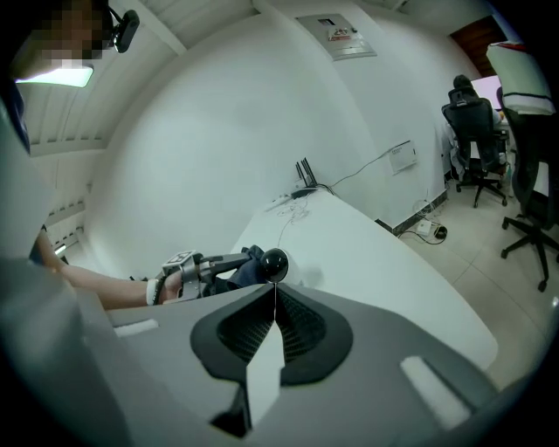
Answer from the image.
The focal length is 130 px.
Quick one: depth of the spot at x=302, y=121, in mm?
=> 894 mm
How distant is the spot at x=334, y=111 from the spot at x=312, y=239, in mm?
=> 1069 mm
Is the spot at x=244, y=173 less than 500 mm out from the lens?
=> nope
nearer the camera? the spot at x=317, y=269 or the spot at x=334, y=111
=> the spot at x=317, y=269
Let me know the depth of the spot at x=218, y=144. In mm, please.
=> 980 mm
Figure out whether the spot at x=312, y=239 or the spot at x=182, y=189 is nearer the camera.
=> the spot at x=312, y=239
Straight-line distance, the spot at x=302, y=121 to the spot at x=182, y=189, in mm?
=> 1245 mm
